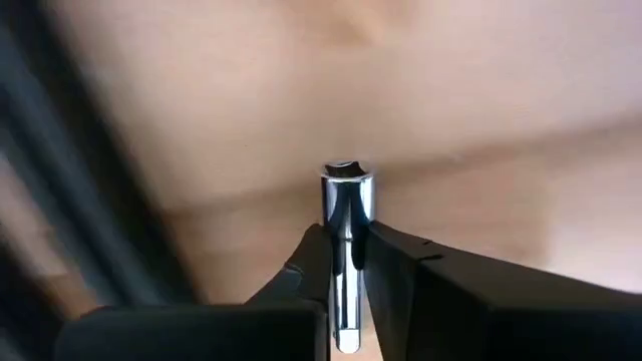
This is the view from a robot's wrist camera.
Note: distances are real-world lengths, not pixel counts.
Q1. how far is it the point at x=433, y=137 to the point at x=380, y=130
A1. ~1.6 cm

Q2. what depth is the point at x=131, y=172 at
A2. ~9.7 cm

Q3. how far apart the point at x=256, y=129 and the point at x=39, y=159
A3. ~5.6 cm

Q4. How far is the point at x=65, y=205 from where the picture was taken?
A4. ~8.7 cm

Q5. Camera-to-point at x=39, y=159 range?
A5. ~8.3 cm

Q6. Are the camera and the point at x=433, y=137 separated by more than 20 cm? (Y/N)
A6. N

